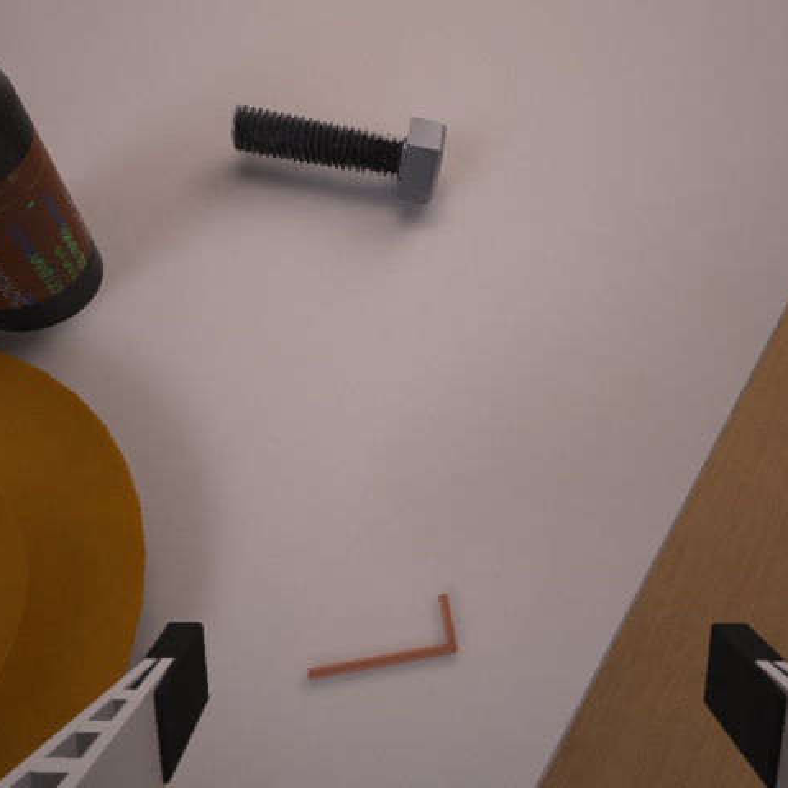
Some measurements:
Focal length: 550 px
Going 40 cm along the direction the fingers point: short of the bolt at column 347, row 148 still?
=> No
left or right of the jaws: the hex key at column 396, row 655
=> Left
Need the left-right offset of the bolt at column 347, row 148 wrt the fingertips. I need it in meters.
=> Left: 0.035 m
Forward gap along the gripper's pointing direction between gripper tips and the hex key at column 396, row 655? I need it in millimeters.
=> 54 mm
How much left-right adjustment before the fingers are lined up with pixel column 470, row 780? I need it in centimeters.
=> Right: 1.0 cm
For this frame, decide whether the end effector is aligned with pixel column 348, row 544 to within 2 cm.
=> No
